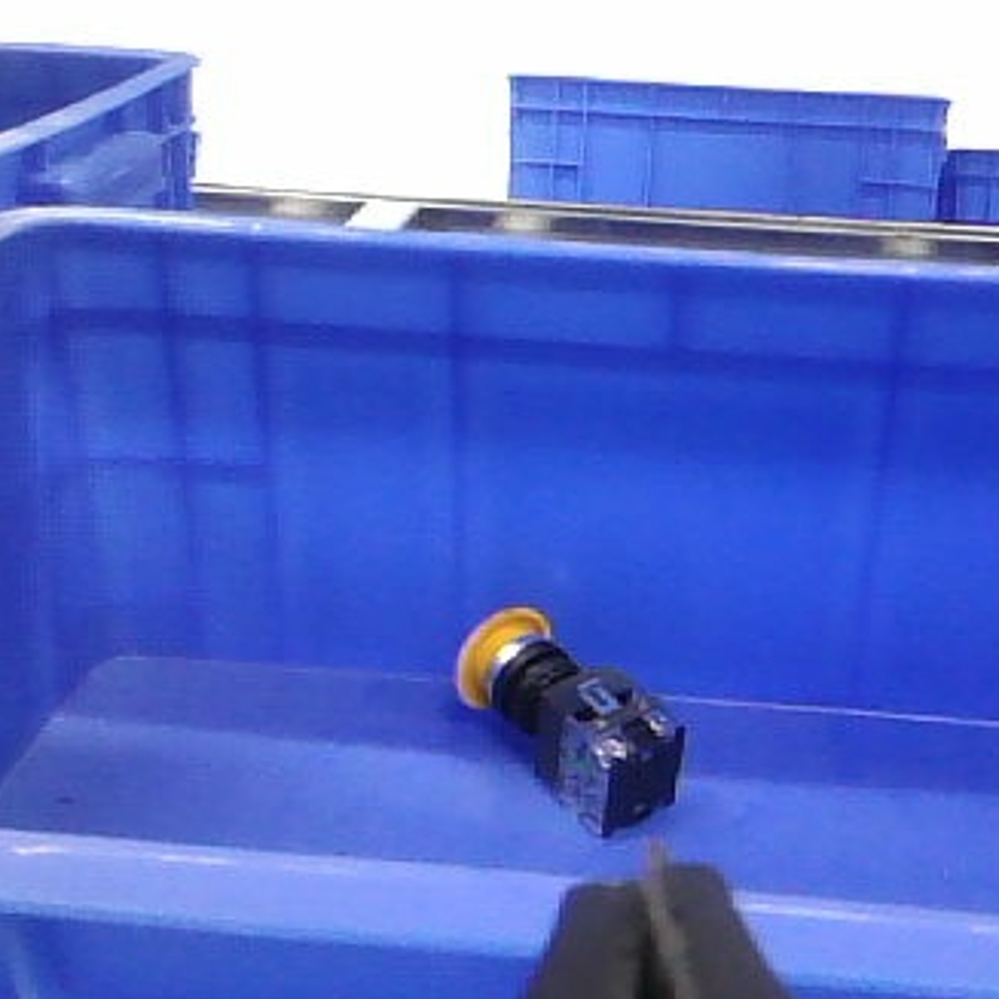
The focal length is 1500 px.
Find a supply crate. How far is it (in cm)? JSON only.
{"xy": [853, 154], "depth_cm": 146.7}
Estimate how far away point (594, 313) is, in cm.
46.9
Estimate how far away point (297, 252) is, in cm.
46.8
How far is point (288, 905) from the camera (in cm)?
18.6
